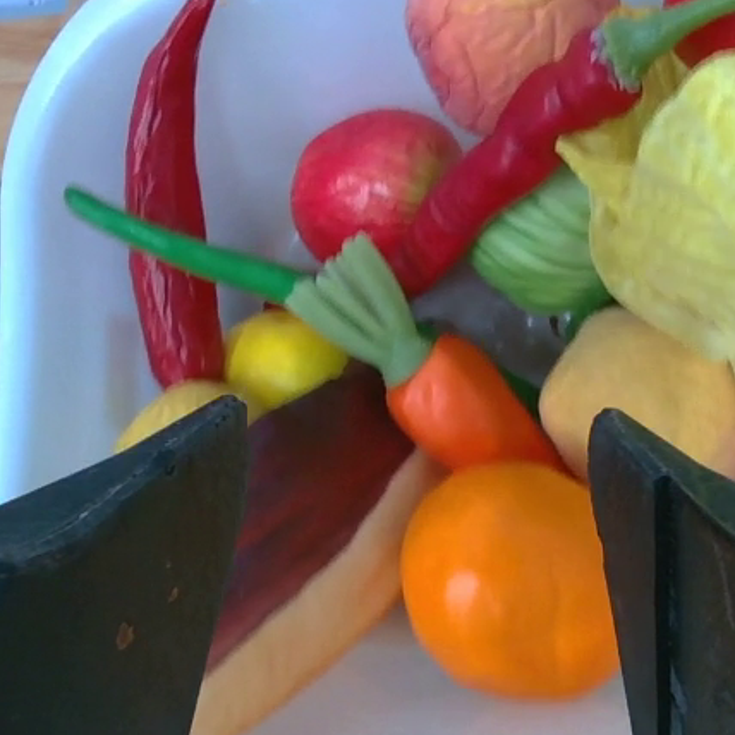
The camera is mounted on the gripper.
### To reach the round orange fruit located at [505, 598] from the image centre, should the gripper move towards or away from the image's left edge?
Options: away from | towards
away from

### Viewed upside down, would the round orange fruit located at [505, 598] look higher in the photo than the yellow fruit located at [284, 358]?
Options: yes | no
yes

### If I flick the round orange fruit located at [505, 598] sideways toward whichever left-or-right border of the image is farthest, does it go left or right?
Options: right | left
left

